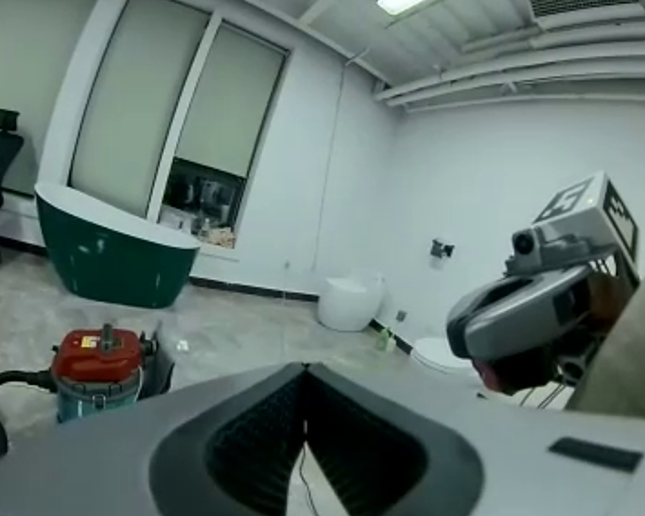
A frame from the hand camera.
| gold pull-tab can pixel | Can't see any gold pull-tab can. |
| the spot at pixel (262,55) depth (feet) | 7.6 |
